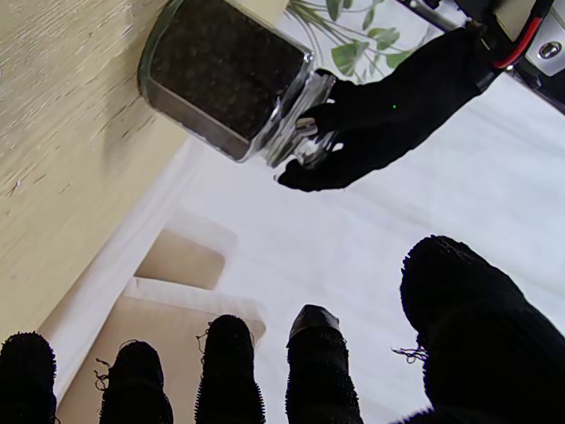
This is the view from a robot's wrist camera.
Order point [294, 296] and point [144, 87] by distance to the camera: which is closest?
=> point [144, 87]
What depth would a depth sensor at the camera report for point [377, 292]?
=> around 69.6 cm
Estimate the distance from the camera to point [319, 42].
=> around 102.1 cm
Length of the straight line joining point [294, 296] and point [144, 87]?
=> around 41.6 cm
distance camera point [5, 124]
=> around 19.7 cm
Give me the range from the camera to point [300, 164].
=> around 36.9 cm
What is the depth value of point [288, 29]?
=> around 100.2 cm
Using depth, how far is point [288, 29] from point [5, 124]?
=> around 91.3 cm
